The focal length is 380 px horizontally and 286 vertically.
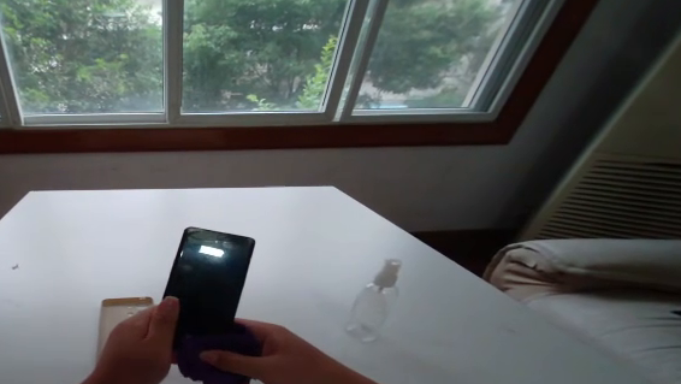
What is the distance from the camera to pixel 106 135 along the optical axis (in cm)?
168.6

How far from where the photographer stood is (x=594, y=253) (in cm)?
162.3

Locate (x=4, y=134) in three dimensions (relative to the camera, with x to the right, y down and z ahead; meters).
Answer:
(-1.405, -0.417, 1.381)

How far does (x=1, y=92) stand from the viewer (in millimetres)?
1294

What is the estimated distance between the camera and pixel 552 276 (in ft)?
5.473

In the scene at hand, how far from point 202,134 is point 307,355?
1.839 meters

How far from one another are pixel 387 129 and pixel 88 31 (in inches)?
274.35

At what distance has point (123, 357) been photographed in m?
0.248

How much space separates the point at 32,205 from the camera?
0.813 m

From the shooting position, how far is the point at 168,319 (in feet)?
0.971

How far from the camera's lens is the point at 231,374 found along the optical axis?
0.297 m

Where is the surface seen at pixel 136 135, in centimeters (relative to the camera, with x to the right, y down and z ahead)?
(-92.1, -40.9, 175.3)

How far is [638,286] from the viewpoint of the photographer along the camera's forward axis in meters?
1.548

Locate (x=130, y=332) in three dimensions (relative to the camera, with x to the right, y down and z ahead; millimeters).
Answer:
(-165, 154, 270)
